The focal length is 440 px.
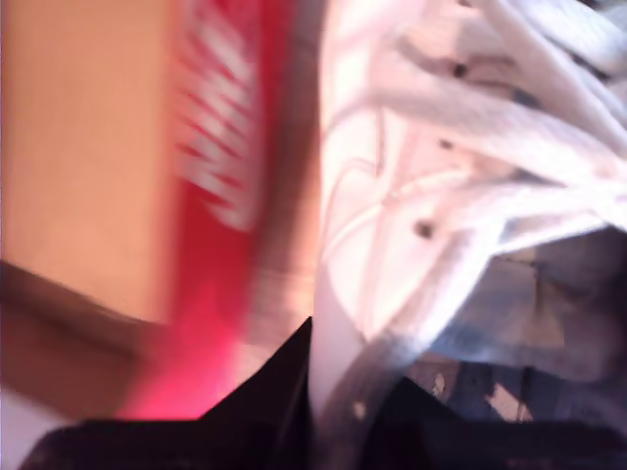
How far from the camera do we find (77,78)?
0.860 ft

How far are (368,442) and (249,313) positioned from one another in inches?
6.88

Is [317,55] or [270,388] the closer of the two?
[270,388]

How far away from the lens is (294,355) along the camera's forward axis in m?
0.103

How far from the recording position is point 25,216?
293 mm

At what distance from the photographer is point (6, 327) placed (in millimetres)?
302

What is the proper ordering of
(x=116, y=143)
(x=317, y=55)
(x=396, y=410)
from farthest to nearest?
(x=116, y=143) > (x=317, y=55) > (x=396, y=410)

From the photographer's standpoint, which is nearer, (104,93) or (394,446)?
(394,446)

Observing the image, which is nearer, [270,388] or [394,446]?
[394,446]

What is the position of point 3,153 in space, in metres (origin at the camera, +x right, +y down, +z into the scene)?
(-0.206, -0.053, 0.292)

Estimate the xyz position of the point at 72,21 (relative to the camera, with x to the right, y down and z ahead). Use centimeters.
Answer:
(-14.2, -12.4, 25.7)

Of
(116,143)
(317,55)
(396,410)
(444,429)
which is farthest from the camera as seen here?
(116,143)

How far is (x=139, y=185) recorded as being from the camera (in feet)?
0.853

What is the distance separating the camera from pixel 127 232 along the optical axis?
0.268 m

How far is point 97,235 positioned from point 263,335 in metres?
0.121

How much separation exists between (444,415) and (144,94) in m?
0.236

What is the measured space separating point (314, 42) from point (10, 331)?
272 millimetres

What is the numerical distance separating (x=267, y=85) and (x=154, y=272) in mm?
132

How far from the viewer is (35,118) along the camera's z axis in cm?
27.8

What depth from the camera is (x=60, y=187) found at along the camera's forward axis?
0.917ft

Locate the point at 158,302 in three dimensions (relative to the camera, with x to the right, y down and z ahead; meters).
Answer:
(-0.096, 0.040, 0.268)

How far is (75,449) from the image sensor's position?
0.053 metres

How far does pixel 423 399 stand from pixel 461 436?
31 millimetres
